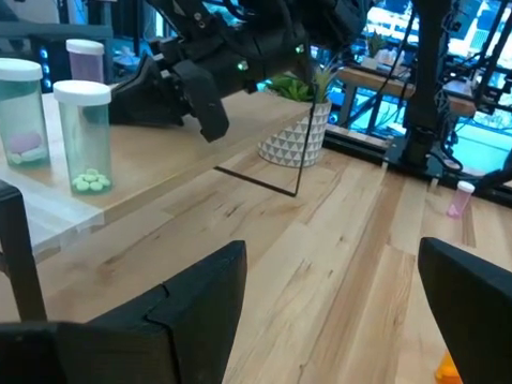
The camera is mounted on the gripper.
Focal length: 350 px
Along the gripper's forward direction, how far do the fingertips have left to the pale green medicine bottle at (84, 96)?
~3.6 in
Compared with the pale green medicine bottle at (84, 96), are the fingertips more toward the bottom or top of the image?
bottom
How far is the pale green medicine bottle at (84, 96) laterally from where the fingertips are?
4.9 in to the left
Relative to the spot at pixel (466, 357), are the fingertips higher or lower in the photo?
higher
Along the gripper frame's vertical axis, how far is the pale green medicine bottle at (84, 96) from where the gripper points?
1.7 in up
